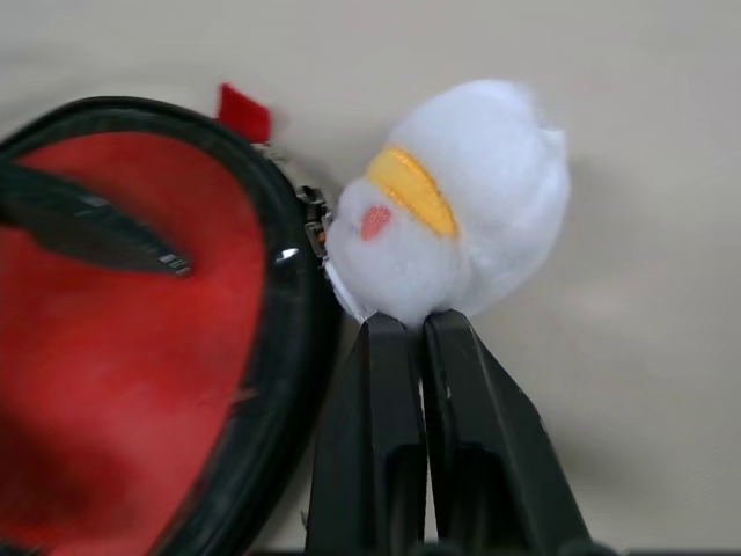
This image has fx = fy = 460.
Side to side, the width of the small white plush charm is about 0.06m.
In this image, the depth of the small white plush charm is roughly 0.09m.
